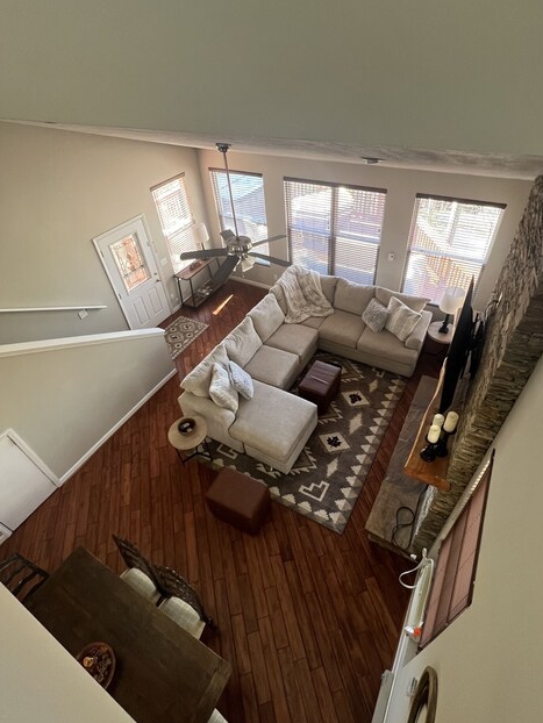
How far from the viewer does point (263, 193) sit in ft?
18.5

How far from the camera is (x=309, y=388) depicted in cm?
443

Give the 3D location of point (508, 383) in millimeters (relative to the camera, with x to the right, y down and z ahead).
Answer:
(1208, 104, 1788)

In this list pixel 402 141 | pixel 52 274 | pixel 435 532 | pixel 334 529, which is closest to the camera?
pixel 402 141

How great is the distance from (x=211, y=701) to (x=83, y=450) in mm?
3017

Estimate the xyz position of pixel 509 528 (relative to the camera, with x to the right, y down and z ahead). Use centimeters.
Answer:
(86, 59, 129)

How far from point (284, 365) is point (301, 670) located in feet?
9.71

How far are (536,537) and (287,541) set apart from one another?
2.87 m

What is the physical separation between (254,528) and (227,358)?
6.23 ft

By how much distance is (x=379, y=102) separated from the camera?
76 cm

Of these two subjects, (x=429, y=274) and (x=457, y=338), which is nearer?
(x=457, y=338)

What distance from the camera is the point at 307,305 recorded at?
5.50m

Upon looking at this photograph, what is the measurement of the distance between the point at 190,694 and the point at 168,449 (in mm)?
2518

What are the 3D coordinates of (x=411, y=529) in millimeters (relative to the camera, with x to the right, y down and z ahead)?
(1309, 1555, 3393)

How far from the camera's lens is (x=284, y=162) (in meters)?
5.08

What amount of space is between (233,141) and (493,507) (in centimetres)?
231

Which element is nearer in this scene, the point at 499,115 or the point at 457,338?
the point at 499,115

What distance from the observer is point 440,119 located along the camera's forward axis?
0.72 m

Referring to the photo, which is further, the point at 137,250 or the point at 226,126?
the point at 137,250

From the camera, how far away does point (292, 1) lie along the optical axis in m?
0.66

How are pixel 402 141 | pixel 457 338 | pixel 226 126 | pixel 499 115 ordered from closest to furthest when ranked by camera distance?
pixel 499 115, pixel 402 141, pixel 226 126, pixel 457 338

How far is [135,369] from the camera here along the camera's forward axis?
184 inches

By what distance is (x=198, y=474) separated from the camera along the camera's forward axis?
4161 millimetres
